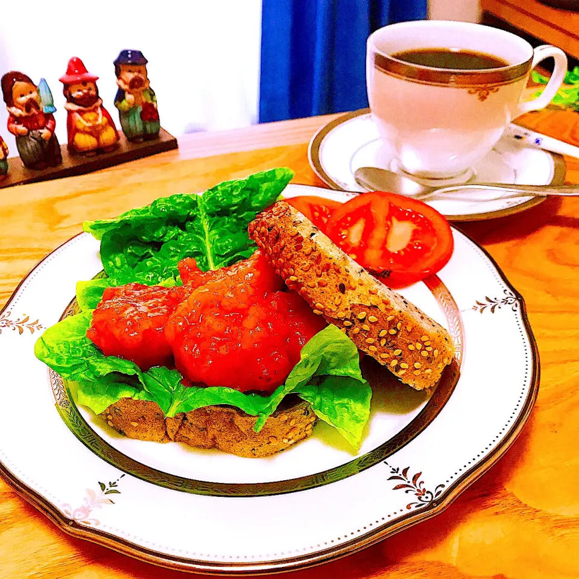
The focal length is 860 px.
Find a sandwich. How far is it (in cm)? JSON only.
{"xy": [234, 326], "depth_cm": 36.5}
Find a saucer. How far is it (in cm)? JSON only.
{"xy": [458, 206], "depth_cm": 48.9}
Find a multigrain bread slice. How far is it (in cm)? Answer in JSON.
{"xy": [215, 427], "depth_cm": 35.8}
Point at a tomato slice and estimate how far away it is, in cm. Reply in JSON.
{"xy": [392, 237], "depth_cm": 44.6}
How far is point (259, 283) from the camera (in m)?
0.38
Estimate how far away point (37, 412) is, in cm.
36.4
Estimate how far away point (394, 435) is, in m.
0.36
